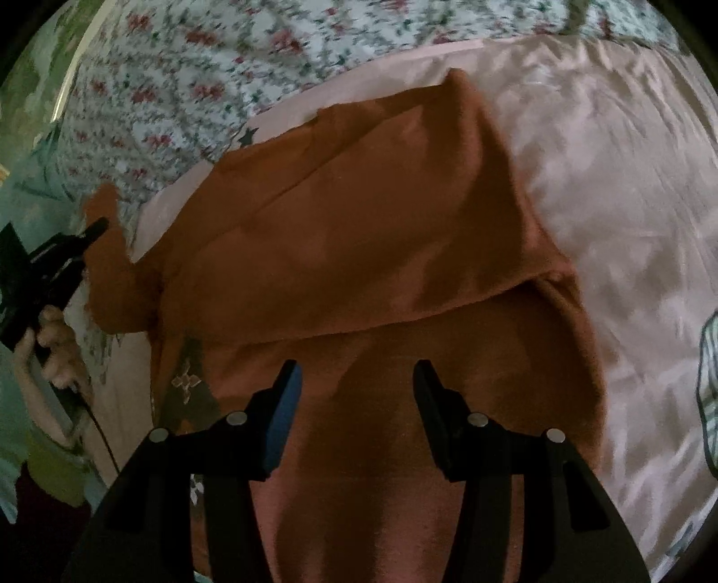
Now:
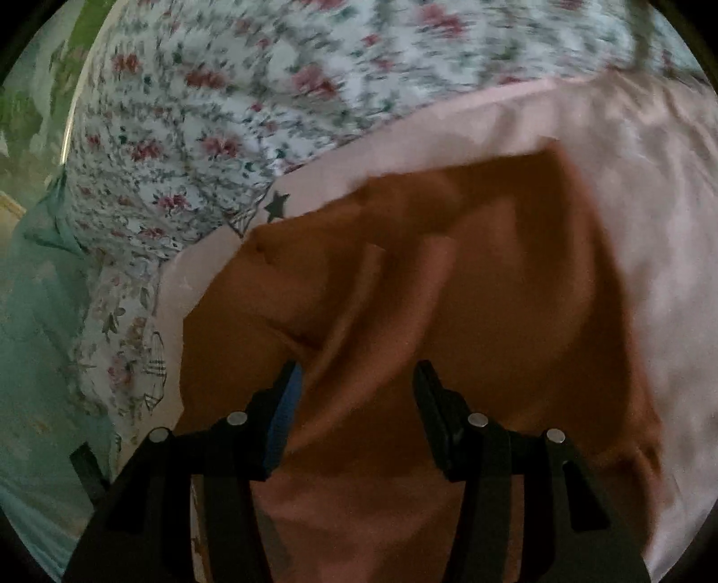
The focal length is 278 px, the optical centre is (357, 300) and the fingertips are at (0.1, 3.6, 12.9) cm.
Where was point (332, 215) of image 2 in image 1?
[289, 136]
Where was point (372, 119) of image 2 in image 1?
[329, 70]
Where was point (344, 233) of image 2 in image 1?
[297, 147]
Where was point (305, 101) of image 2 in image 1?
[277, 56]
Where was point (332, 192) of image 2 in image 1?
[291, 123]
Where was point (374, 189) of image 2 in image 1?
[322, 117]
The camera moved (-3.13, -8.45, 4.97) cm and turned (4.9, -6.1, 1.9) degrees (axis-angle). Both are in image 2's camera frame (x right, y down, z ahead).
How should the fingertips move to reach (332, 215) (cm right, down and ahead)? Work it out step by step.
Match in image 1: (289, 136)
Lens distortion: too large to triangulate
Depth ≈ 24.8 cm
Right of the camera ≈ -2.3 cm
Down from the camera ≈ -7.8 cm
Offset = (right, down, depth) − fingertips = (-2.3, -7.8, 24.8) − (0.1, 3.6, 12.9) = (-2.4, -11.4, 11.9) cm
Between the fingers? no
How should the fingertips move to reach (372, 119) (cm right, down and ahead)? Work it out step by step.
Match in image 1: (329, 70)
Lens distortion: too large to triangulate
Depth ≈ 24.3 cm
Right of the camera ≈ 1.6 cm
Down from the camera ≈ -18.7 cm
Offset = (right, down, depth) − fingertips = (1.6, -18.7, 24.3) − (0.1, 3.6, 12.9) = (1.5, -22.3, 11.4) cm
Between the fingers? no
